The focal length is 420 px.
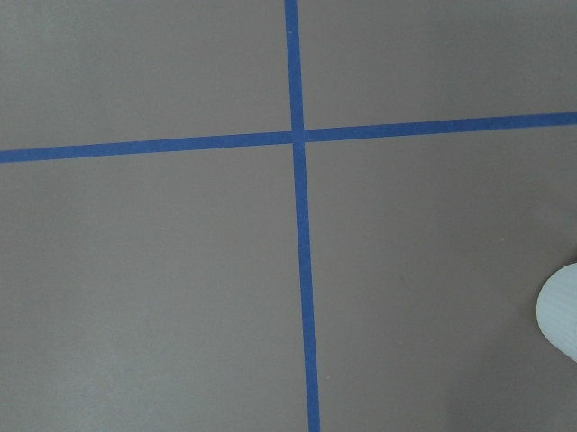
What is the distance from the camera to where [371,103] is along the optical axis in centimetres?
32.8

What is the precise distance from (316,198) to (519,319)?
19.2 cm

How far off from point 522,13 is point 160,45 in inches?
11.02

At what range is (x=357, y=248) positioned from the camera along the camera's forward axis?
1.113 feet

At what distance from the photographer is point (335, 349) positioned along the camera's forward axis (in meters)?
0.35

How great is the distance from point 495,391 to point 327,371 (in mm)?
140

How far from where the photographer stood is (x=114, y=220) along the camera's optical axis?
34.4 cm

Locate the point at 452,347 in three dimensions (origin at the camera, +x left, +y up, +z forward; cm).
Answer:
(-13.4, -10.6, 34.4)

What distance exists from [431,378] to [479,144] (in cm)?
19.4

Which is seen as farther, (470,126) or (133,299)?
(133,299)

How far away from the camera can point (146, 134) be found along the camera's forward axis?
1.104 ft

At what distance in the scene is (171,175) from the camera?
0.34 meters

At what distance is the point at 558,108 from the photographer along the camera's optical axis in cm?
32.4

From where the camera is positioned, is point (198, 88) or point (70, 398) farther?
point (70, 398)

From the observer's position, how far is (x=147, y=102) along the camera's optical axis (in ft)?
1.10

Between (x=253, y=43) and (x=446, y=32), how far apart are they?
14.9cm

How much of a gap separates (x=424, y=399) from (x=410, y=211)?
0.16 meters

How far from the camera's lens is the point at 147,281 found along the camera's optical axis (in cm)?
34.7

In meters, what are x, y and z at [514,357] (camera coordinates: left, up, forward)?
(-0.185, -0.114, 0.343)

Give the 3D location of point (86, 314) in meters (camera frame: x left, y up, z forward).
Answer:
(0.170, -0.081, 0.352)

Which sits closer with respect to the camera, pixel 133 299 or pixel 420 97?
pixel 420 97
